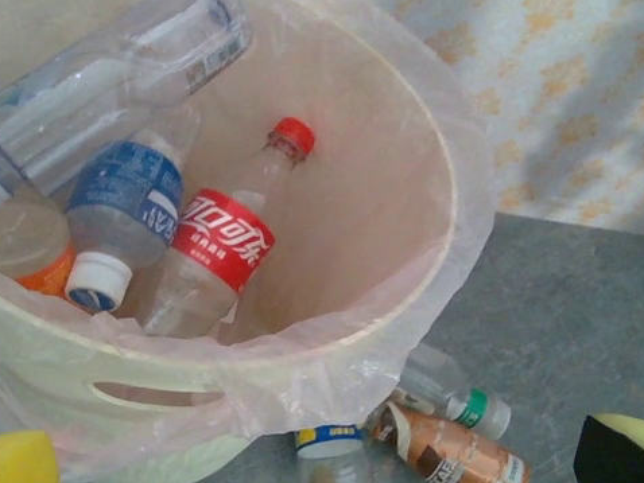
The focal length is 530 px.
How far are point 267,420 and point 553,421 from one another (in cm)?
50.4

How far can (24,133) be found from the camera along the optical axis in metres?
0.25

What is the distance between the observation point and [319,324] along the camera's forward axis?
0.659 feet

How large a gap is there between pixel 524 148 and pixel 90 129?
54.7cm

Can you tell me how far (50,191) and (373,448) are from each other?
1.199 feet

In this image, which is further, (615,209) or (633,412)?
(615,209)

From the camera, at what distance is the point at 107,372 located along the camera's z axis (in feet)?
0.58

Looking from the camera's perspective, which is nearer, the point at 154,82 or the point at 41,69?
the point at 41,69

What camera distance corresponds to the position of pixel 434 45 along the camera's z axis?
531 millimetres

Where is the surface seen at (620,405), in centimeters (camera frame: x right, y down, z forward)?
(35.3, 19.5, 62.9)

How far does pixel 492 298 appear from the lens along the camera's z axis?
66.1 cm

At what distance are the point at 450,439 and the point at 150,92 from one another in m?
0.38

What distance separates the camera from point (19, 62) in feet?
0.94

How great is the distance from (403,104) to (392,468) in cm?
33.9

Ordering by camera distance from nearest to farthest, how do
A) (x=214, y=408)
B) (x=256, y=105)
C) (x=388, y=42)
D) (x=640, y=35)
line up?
(x=214, y=408), (x=388, y=42), (x=256, y=105), (x=640, y=35)

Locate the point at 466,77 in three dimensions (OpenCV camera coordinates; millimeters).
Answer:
(154, -175, 569)

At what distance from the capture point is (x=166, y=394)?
0.668 feet

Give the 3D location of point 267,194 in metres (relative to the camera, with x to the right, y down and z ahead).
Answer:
(-0.037, -0.032, 0.357)

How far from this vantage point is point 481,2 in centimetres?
49.9

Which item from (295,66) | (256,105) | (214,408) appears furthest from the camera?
(256,105)

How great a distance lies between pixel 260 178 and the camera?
360 millimetres

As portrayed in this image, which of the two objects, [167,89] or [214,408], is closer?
[214,408]

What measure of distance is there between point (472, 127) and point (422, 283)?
0.11 meters
